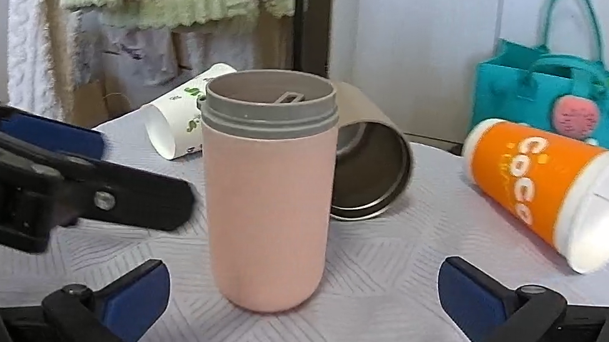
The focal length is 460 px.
**Question:** A helper must lay a rope straight from the camera to one object. Which requires the shortest rope, the beige metal-lined cup at pixel [374, 165] or the pink cup at pixel [270, 125]?
**Answer:** the pink cup

**Question:** If the pink cup at pixel [270, 125] and the beige metal-lined cup at pixel [374, 165] swapped places, would the pink cup at pixel [270, 125] end up farther left in the picture?
**Answer:** no

**Question:** Which way does the pink cup at pixel [270, 125] slide in the picture if it's pulled toward the beige metal-lined cup at pixel [374, 165], left or right?
**Answer:** right

**Question:** In the picture, is moving to the teal felt bag at pixel [565, 95] from the centre a move away from or towards the right edge?
**Answer:** towards

